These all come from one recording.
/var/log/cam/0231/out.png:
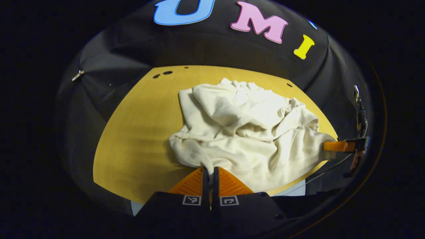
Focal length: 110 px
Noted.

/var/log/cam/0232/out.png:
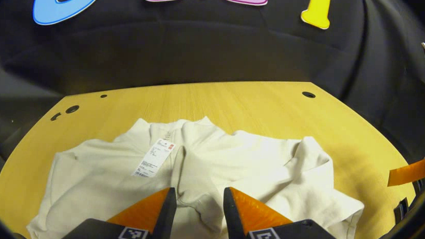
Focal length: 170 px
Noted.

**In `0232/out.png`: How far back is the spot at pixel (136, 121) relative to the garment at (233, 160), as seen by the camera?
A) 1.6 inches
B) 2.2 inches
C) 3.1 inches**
C

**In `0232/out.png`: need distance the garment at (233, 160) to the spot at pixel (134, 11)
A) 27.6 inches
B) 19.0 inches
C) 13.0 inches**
B

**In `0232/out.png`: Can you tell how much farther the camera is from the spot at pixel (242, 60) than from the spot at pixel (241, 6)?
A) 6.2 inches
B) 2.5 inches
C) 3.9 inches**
A

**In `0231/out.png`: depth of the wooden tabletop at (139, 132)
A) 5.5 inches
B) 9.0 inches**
B

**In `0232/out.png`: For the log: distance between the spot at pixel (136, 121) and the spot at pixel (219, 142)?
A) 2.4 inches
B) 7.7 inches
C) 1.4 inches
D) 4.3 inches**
B

